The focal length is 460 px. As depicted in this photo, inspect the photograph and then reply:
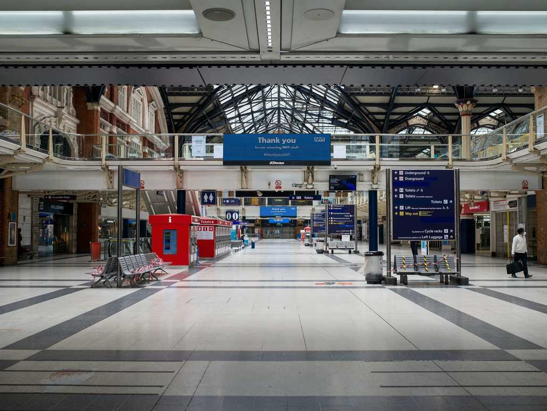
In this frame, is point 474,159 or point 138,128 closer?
point 474,159

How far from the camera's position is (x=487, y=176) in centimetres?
2002

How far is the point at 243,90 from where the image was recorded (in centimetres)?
4501

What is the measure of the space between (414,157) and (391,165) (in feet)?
3.61

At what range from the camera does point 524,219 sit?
22.7m

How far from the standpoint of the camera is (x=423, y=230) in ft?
43.2

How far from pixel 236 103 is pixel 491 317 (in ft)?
139

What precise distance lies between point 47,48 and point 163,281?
1029 centimetres

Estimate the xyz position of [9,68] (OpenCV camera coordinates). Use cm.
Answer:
(-308, -159, 542)

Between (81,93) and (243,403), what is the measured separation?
29421 mm

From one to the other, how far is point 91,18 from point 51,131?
15028 millimetres

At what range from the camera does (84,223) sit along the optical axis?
30238 mm

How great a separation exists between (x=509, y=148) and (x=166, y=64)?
48.6 ft

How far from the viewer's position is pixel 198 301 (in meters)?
10.1

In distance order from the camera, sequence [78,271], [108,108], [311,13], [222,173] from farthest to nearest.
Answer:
[108,108] → [222,173] → [78,271] → [311,13]

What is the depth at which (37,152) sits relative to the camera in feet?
53.4

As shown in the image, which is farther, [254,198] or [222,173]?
[254,198]

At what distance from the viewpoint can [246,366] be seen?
210 inches

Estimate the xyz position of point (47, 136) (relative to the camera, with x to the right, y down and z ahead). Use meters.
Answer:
(-8.42, -2.58, 17.33)

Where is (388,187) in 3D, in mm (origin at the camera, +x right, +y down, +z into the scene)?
(3294, -524, 13205)

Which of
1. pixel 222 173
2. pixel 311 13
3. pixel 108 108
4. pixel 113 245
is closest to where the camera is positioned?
pixel 311 13

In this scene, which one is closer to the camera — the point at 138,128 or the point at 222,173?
the point at 222,173

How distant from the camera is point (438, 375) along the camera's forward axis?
5.03 m
